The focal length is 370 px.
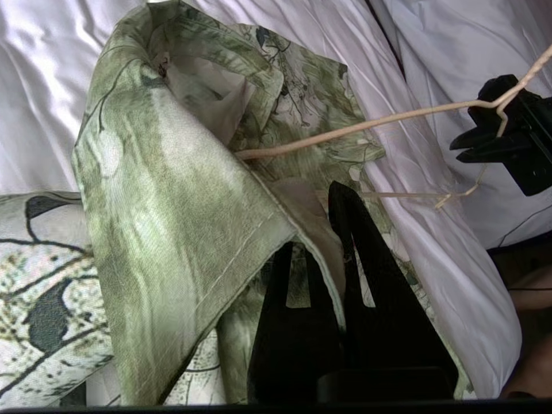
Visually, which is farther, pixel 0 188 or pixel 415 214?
pixel 415 214

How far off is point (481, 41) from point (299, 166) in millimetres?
934

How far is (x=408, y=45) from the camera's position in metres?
1.167

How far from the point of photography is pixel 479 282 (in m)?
0.546

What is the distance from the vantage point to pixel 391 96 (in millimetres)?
576

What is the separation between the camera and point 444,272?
1.664 feet

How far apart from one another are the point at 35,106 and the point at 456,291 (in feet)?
1.712

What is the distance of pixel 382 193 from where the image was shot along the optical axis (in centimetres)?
48.1

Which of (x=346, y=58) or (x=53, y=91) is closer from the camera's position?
(x=53, y=91)

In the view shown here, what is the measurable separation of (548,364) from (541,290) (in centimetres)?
33.7

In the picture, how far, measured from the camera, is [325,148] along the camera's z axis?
16.95 inches

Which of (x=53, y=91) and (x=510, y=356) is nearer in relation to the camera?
(x=53, y=91)

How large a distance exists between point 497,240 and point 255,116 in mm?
1044

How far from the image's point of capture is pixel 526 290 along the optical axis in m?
1.286

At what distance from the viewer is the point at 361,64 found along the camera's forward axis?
21.67 inches

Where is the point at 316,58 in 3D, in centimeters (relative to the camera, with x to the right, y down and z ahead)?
(5.1, -18.7, 47.3)

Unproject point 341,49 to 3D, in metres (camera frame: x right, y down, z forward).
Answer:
(0.094, -0.224, 0.533)
